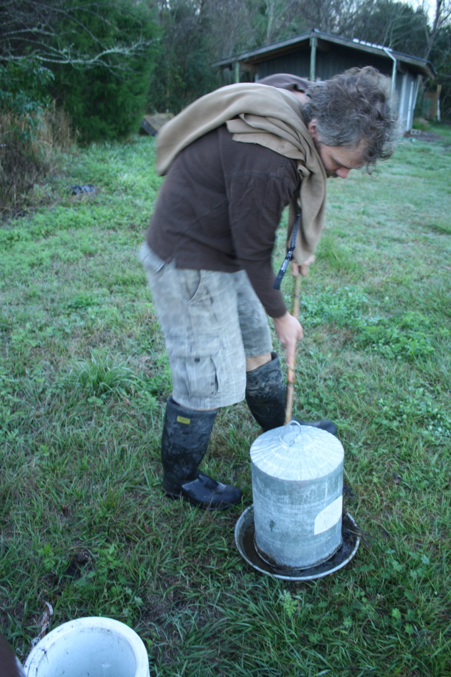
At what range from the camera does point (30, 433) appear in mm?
2699

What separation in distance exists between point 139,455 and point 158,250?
3.89 feet

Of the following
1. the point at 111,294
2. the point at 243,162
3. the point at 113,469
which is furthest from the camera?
the point at 111,294

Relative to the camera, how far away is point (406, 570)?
194 centimetres

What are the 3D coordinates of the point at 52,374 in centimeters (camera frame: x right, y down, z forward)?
(-111, 23, 321)

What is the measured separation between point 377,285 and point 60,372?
285 centimetres

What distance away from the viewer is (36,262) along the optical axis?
5.15m

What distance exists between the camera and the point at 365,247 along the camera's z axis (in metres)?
5.69

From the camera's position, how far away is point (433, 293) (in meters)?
4.29

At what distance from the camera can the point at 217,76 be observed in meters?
19.3

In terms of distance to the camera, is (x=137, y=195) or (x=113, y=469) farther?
(x=137, y=195)

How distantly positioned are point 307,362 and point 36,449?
5.72 feet

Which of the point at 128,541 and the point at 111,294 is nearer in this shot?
the point at 128,541

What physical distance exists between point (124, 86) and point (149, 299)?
915 centimetres

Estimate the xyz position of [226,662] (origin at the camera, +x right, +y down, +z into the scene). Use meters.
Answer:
(0.00, 1.09, 1.69)

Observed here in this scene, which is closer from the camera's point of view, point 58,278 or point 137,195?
point 58,278

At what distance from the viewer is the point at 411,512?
2.19 m

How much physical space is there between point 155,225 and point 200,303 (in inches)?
13.6

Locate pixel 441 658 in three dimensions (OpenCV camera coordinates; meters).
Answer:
(0.71, 1.05, 1.65)

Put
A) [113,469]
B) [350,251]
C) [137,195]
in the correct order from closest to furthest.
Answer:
[113,469], [350,251], [137,195]

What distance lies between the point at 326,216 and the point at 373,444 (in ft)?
16.8

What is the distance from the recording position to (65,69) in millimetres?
10531

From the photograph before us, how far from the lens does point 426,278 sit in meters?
4.72
